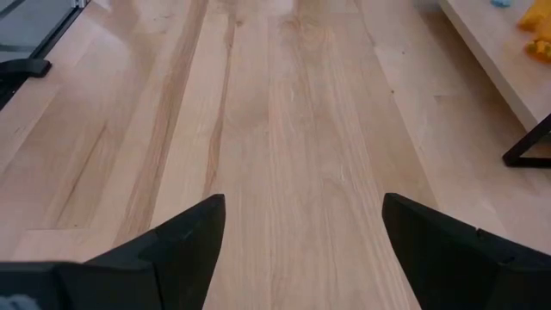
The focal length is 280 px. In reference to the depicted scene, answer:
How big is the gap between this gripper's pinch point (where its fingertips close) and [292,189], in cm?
13.0

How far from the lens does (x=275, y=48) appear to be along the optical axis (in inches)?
14.27

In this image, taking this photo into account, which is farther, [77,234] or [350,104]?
[350,104]

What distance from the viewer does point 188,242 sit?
0.072 metres

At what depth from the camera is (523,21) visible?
317 millimetres

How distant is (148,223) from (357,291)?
0.535ft

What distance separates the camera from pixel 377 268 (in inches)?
7.89

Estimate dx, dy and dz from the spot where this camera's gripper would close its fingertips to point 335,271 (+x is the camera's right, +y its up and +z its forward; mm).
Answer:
(31, -64, 89)

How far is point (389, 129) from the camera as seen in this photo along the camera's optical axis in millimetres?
282

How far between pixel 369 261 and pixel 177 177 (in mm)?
169

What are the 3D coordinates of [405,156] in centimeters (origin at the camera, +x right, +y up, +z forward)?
(12.1, 0.0, 26.2)

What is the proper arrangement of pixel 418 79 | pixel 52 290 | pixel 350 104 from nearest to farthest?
pixel 52 290 → pixel 350 104 → pixel 418 79

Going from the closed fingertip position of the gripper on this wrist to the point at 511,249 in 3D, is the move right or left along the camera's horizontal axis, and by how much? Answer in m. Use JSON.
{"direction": "right", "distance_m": 0.042}

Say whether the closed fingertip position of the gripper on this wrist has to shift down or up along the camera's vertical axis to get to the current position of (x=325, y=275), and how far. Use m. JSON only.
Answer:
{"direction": "down", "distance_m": 0.066}

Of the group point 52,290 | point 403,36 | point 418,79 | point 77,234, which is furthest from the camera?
point 403,36

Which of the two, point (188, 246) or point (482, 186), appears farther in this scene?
point (482, 186)

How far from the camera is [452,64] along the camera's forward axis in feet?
1.151

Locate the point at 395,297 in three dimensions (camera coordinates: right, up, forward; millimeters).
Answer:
(81, -96, 189)

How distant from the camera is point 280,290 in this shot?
0.190 m

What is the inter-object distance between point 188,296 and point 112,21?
17.70 inches

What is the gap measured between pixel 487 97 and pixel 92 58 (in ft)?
1.550

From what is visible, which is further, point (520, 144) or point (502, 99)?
point (502, 99)

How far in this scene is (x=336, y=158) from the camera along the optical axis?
25.9 centimetres

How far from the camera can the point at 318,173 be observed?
248mm

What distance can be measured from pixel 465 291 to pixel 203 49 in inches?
14.43

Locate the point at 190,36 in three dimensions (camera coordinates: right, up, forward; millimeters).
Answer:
(-117, 163, 376)
